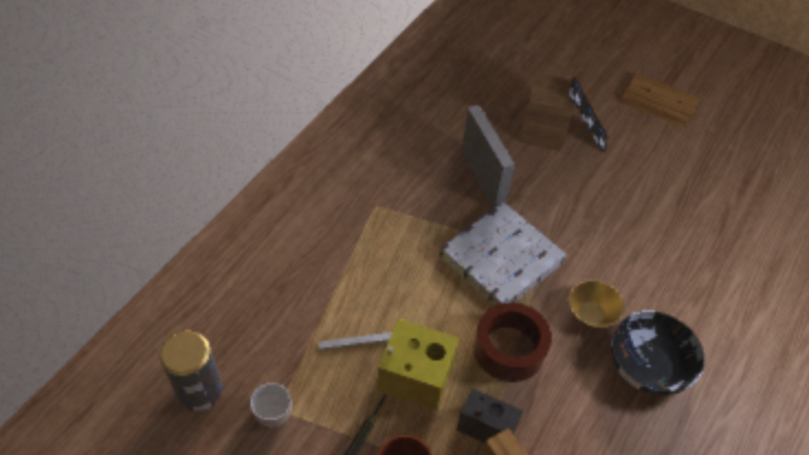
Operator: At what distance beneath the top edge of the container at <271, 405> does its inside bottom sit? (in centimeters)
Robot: 2.4 centimeters
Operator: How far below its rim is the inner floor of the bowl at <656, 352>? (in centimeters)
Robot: 4.6 centimeters
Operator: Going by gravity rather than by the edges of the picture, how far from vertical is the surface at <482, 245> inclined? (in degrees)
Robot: 90 degrees
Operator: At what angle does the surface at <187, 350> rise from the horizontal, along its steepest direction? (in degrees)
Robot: 0 degrees
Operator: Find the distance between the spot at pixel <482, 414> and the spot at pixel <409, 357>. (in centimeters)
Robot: 12.5 centimeters
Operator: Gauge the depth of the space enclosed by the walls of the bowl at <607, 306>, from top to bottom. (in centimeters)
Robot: 3.0 centimeters
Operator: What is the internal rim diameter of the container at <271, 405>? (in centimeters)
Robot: 5.3 centimeters
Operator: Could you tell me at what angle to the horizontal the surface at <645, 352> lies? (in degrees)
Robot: 3 degrees
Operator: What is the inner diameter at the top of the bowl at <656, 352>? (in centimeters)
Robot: 12.9 centimeters
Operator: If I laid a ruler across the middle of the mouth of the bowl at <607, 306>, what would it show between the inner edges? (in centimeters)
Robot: 7.9 centimeters
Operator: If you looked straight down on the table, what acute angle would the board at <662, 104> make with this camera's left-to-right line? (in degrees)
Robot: 30 degrees
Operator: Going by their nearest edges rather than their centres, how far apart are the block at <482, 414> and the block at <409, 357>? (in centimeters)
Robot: 3.6 centimeters
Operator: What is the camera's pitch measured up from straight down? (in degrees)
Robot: 37 degrees
